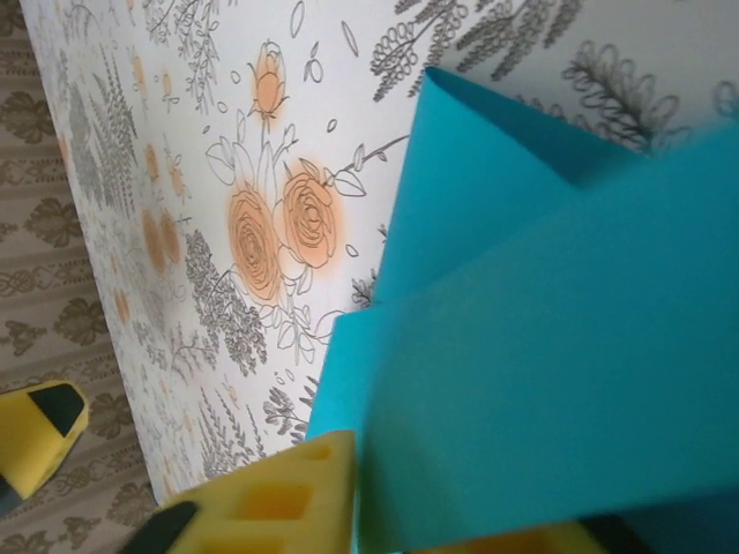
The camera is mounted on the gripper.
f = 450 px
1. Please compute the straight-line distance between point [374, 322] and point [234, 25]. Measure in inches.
Approximately 4.0 inches.
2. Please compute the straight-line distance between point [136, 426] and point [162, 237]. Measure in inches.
Approximately 16.4 inches.
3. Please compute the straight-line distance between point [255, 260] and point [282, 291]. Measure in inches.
Approximately 0.7 inches.
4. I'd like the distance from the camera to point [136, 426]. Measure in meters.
Close to 0.563 meters.
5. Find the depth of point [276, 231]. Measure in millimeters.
The depth is 140 millimeters.
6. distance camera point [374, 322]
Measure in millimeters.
Around 90 millimeters.
